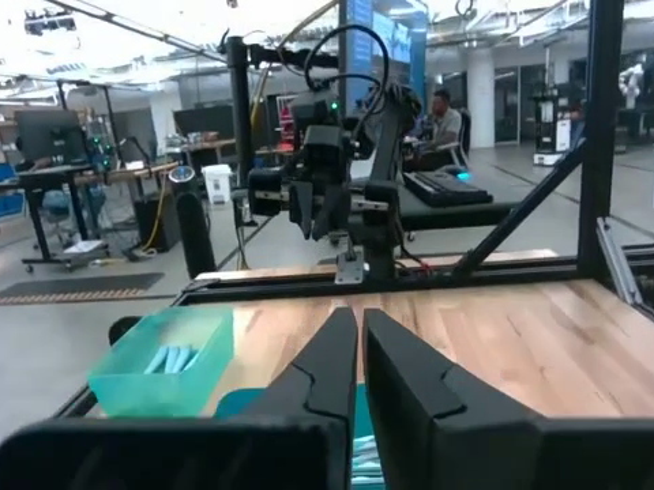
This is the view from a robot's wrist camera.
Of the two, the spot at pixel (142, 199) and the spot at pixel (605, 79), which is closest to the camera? the spot at pixel (605, 79)
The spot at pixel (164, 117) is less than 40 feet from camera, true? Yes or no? yes
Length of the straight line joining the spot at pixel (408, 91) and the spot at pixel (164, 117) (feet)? 17.8 feet
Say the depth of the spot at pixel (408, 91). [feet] 2.7 feet
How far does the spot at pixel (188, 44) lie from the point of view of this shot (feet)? 17.0 feet
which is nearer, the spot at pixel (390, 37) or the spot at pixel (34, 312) the spot at pixel (390, 37)
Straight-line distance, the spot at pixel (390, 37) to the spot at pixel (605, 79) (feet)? 2.1 feet
